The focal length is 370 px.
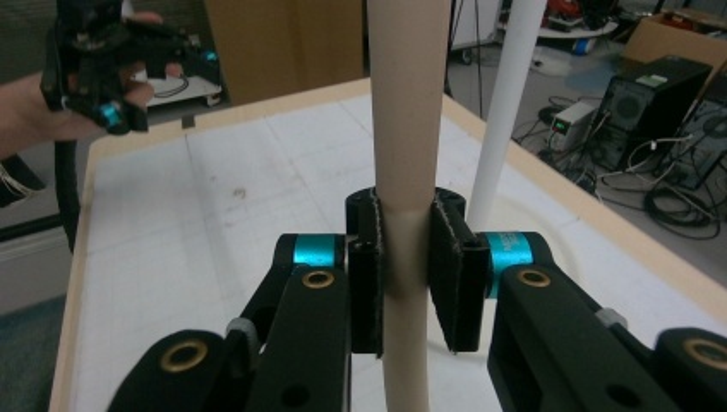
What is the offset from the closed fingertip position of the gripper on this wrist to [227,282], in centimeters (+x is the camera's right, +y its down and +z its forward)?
(-14.1, 6.8, 25.0)

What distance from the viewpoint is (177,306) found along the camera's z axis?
1.128 ft

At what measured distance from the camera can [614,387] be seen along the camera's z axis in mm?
44

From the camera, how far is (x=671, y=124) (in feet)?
4.87

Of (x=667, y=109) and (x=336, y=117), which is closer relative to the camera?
(x=336, y=117)

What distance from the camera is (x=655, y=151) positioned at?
1.42m

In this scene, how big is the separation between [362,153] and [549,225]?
0.26 m

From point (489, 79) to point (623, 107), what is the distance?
103.7 centimetres

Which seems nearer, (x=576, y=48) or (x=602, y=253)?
(x=602, y=253)

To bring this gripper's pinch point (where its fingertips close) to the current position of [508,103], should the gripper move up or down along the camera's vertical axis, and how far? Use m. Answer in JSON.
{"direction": "up", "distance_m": 0.077}

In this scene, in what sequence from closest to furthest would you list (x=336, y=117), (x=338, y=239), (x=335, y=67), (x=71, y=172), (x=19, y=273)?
(x=338, y=239) < (x=71, y=172) < (x=336, y=117) < (x=19, y=273) < (x=335, y=67)

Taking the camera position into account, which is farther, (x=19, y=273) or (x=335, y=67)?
(x=335, y=67)

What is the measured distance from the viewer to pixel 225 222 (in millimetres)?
427

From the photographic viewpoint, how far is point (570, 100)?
81.89 inches

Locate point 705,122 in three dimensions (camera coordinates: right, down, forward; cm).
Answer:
(119.2, -28.8, 129.0)

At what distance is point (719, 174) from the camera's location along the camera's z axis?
1.52 meters

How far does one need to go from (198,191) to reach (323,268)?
1.480 feet

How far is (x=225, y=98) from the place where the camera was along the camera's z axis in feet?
7.03

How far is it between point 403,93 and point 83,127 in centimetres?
42.9

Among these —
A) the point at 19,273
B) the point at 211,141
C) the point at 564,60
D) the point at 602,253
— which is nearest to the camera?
the point at 602,253

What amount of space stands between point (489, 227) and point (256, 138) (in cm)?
36.3

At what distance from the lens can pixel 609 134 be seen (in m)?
1.50

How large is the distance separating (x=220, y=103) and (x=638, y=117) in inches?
78.87

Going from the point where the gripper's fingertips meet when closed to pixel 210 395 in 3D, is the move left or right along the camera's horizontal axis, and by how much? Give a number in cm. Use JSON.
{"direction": "left", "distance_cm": 2.7}

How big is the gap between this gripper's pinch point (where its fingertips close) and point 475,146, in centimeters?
45.5

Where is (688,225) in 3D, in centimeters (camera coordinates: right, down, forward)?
(116.1, 7.3, 132.1)

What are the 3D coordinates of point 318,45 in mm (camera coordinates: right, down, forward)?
(-247, -871, 2027)
